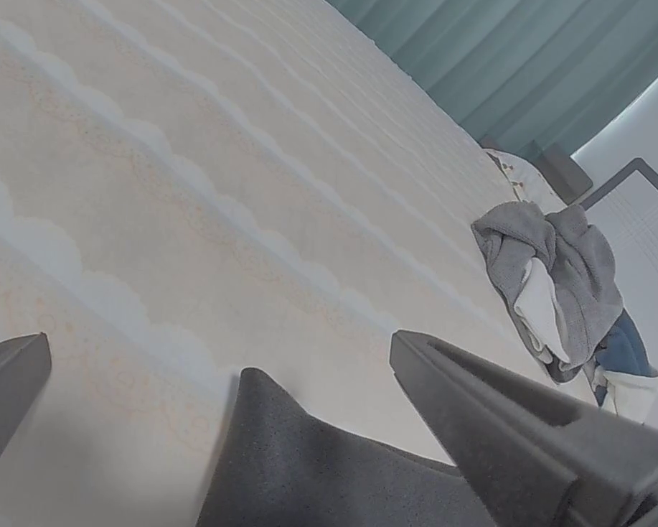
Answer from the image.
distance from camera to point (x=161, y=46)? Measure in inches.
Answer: Around 7.6 inches.
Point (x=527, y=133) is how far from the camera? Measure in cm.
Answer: I'd estimate 157.2 centimetres.
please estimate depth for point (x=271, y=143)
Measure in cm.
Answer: The camera is 23.0 centimetres from point (x=271, y=143).
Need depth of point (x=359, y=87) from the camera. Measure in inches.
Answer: Roughly 20.2 inches.
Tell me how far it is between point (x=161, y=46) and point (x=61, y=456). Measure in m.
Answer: Around 0.227 metres, point to point.
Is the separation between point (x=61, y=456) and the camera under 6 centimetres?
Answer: no
